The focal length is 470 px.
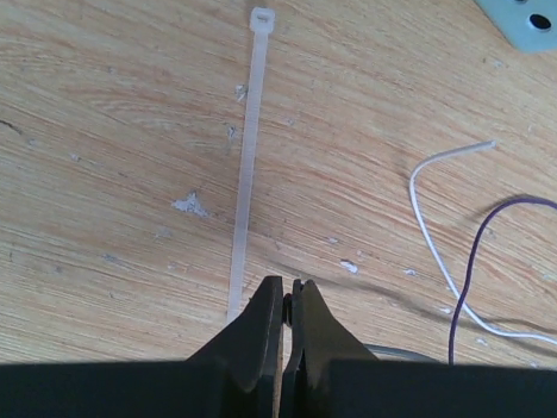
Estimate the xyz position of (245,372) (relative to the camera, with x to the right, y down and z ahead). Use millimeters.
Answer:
(-5, 26, 74)

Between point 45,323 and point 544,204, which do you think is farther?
point 544,204

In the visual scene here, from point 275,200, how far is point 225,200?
0.061 feet

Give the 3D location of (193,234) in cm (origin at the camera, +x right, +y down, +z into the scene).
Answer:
(-3.0, 0.9, 16.6)

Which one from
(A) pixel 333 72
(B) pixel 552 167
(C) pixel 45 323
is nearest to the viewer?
(C) pixel 45 323

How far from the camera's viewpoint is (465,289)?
196 millimetres

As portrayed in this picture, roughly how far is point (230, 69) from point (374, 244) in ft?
0.283

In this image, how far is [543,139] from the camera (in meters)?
0.208

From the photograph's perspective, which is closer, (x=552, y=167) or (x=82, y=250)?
(x=82, y=250)

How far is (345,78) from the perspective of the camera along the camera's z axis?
0.177 meters

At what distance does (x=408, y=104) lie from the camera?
0.611 feet

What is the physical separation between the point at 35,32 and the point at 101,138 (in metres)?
0.036

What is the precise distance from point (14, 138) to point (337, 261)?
0.390 ft

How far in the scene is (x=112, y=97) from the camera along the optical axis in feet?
0.506

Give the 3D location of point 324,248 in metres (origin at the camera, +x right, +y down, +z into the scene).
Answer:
(0.017, 0.015, 0.181)

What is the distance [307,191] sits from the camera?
177 mm

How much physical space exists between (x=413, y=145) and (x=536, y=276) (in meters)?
0.091

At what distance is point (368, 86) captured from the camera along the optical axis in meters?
0.180

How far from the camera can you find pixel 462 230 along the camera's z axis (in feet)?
0.655

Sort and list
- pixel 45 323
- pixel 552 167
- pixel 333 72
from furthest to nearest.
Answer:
pixel 552 167 > pixel 333 72 > pixel 45 323

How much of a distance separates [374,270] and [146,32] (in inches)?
4.74

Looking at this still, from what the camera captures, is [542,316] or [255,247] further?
[542,316]

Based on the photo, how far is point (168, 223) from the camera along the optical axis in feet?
0.535
